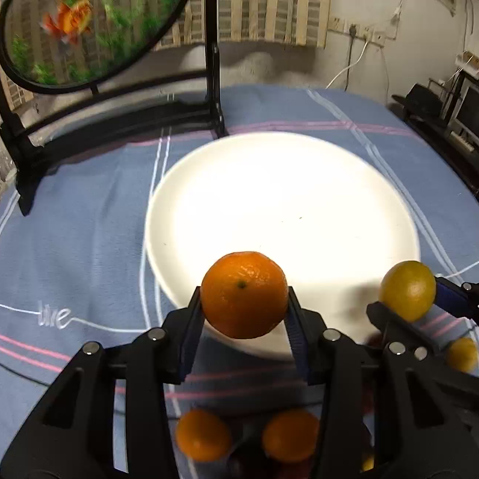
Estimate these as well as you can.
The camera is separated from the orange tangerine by 9.6 cm.
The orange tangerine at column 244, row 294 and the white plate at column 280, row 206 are 14.9 cm apart.
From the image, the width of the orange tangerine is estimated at 4.2 cm.
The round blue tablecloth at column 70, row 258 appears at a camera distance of 18.8 cm.
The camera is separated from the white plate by 22.9 cm.
